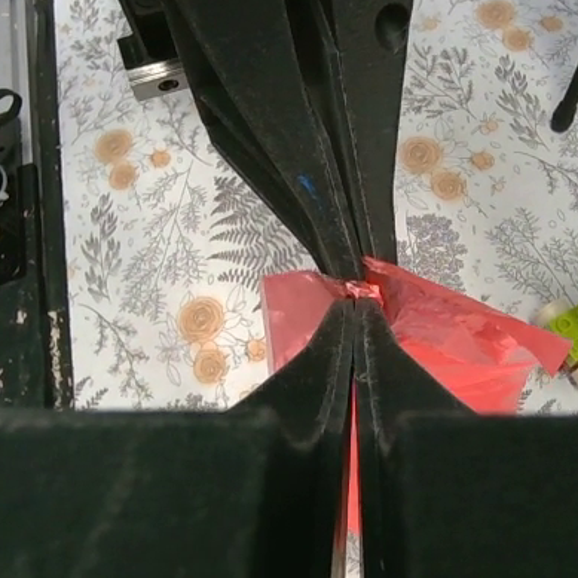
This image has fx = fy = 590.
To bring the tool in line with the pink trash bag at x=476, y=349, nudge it right.
